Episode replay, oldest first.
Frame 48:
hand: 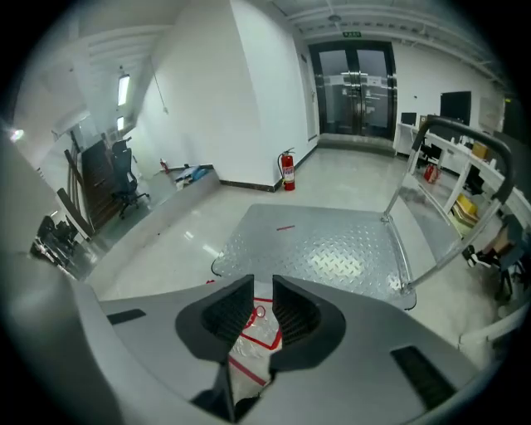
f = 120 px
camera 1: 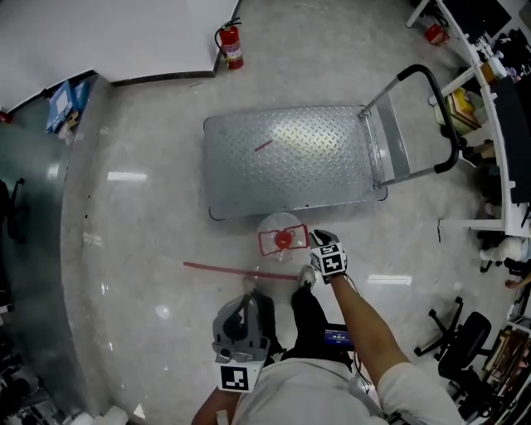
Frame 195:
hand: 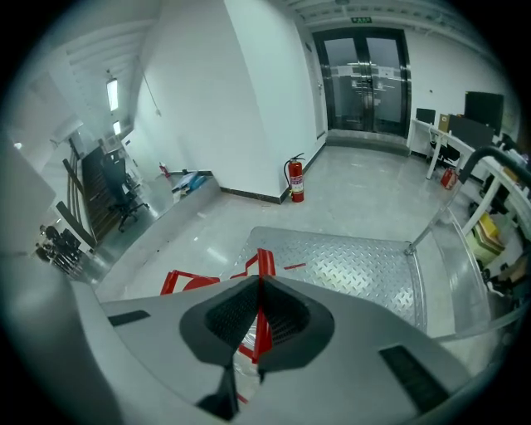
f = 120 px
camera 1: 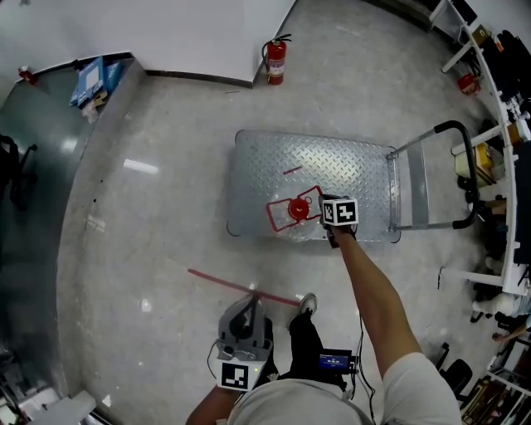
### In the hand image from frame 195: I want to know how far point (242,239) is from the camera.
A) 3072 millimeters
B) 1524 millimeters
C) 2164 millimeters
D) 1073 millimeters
D)

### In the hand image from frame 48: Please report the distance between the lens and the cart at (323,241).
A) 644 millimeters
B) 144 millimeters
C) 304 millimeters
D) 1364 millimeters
A)

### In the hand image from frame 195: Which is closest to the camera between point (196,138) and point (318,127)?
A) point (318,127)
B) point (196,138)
B)

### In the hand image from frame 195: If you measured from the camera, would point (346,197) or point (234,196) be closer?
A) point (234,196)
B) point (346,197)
B)

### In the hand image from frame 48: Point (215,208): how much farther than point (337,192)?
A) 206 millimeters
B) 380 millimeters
A)

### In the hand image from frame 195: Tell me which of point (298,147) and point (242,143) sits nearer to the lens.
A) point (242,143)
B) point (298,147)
A)

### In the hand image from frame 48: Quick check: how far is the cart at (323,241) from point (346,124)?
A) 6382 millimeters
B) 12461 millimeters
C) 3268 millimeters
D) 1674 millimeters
C)

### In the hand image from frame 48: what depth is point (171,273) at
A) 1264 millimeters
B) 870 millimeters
B)

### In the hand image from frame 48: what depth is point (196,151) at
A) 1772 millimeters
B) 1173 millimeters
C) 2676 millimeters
A)

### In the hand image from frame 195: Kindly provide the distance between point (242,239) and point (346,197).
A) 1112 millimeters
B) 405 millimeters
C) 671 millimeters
A)

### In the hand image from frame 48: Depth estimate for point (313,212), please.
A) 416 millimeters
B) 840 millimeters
B)

